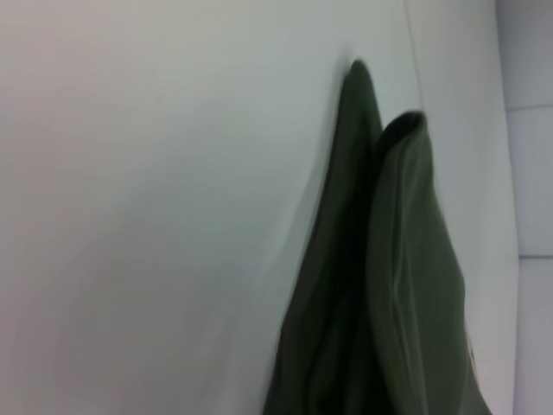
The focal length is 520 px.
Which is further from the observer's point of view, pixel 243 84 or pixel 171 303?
pixel 243 84

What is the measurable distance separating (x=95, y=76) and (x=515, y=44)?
37.09 inches

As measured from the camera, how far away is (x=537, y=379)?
101.5 cm

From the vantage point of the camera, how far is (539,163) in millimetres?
1038

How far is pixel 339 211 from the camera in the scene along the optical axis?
22.1 centimetres

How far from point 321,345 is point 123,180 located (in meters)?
0.111

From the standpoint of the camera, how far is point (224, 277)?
6.09 inches

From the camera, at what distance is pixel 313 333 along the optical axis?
0.196 m

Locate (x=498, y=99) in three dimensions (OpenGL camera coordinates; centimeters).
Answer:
(37.1, 18.1, -86.3)

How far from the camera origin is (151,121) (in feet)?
0.424

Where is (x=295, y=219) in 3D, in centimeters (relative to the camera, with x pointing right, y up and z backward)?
(1.0, -0.3, -19.8)

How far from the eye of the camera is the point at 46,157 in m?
0.102

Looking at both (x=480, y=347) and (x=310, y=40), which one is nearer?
(x=310, y=40)

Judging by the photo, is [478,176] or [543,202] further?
[543,202]

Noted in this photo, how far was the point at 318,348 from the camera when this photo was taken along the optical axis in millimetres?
197

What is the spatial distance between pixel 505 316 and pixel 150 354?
830 millimetres

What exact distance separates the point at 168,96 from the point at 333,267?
10.7 cm

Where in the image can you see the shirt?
[397,286]
